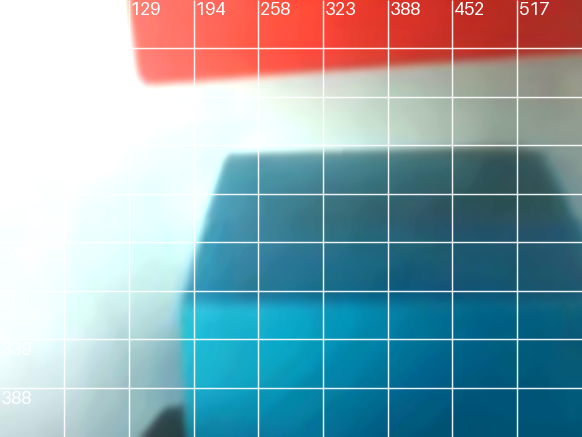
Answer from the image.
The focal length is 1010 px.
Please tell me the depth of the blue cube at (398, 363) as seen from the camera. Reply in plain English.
Approximately 9.2 cm.
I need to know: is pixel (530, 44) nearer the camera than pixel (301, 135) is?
yes
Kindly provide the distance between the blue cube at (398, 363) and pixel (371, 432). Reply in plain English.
~0.8 cm
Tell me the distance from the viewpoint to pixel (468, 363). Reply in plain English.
Approximately 9.2 cm.
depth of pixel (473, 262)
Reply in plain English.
Looks like 9.7 cm.
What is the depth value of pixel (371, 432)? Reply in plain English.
Estimated at 9.5 cm.
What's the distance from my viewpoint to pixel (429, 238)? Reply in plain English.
It's roughly 10.1 cm from the lens.
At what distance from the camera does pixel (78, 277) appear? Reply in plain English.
Around 12.7 cm.
